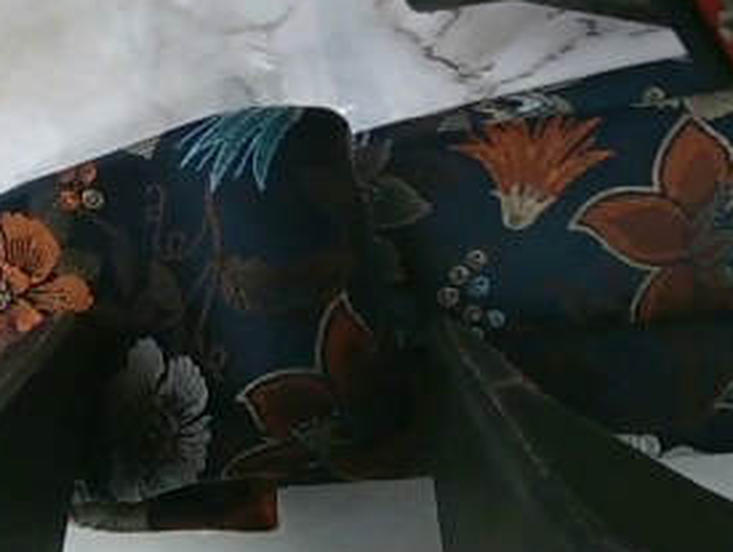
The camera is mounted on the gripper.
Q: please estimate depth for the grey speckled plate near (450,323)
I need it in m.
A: I can't see the grey speckled plate here.
Q: Where along the depth axis is the fabric near (235,337), counting from the camera? I need it in m.
A: 0.125 meters
